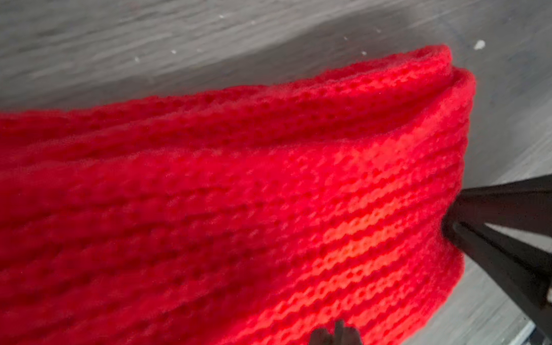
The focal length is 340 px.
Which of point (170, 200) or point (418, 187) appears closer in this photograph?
point (170, 200)

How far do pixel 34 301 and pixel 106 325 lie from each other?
1.7 cm

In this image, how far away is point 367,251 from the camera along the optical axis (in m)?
0.126

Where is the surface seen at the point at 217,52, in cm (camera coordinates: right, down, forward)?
(-1.9, -3.8, 11.7)

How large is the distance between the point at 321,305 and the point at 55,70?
104mm

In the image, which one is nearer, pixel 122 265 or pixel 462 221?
pixel 122 265

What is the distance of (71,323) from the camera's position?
0.091m

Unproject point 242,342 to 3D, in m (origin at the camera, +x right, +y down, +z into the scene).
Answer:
(-0.009, 0.048, 0.108)

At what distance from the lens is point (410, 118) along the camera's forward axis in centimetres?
12.8

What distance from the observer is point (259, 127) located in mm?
112

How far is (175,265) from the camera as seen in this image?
10.1 cm

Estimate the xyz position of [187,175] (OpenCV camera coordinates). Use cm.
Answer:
(-2.3, 0.0, 9.7)

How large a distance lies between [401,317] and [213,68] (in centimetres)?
11.7

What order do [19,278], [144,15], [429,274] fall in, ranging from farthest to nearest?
[429,274], [144,15], [19,278]

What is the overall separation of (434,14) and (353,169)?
0.091 metres

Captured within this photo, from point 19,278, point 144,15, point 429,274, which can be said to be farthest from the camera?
point 429,274

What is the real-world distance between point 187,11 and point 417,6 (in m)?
0.101

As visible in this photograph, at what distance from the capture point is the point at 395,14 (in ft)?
0.463

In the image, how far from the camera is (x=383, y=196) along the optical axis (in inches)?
4.93

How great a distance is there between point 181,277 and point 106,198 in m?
0.029

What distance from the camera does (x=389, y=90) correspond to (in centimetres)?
12.5

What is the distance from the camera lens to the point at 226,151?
100 mm

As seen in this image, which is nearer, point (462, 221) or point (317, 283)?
point (317, 283)
